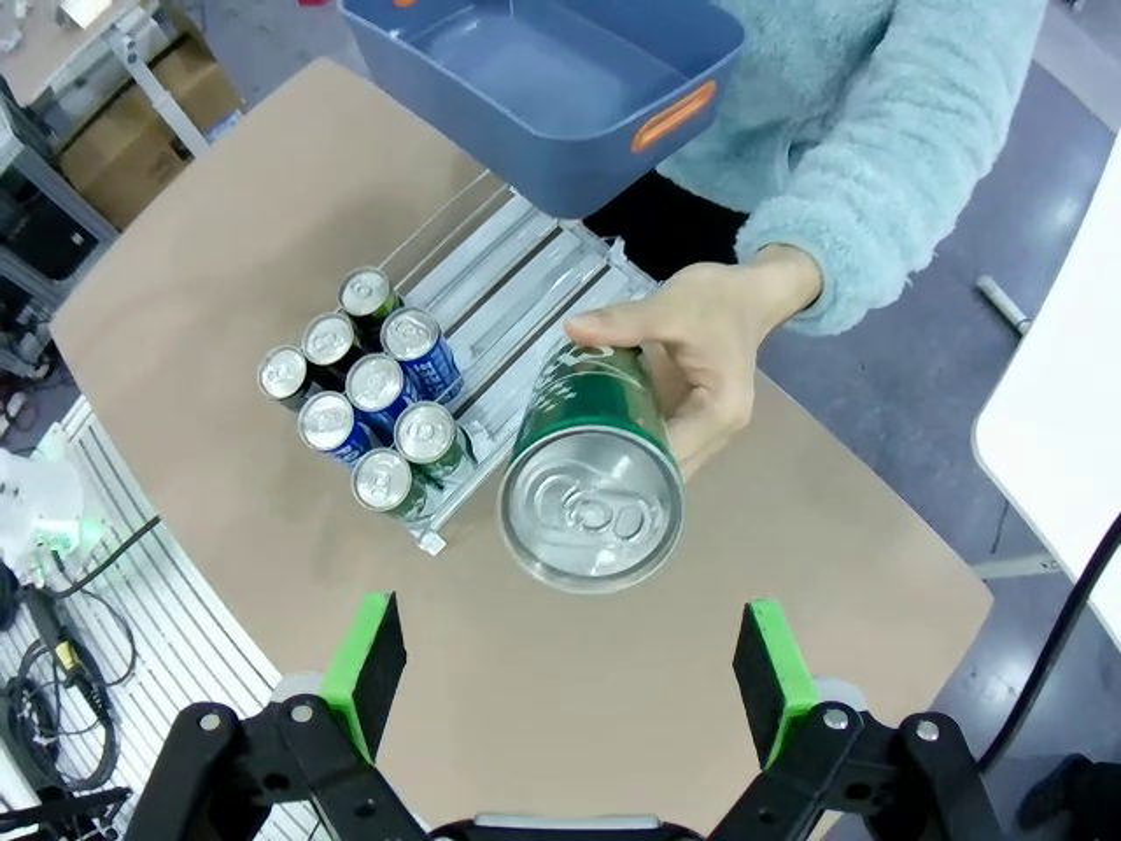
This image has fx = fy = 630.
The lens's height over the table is 636 millimeters.
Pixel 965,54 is 365 millimeters above the table.
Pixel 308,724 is 537 millimeters above the table.
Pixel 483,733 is 0 millimeters above the table.
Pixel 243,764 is 540 millimeters above the table.
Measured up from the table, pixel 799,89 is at 241 millimeters.
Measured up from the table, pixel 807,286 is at 338 millimeters.
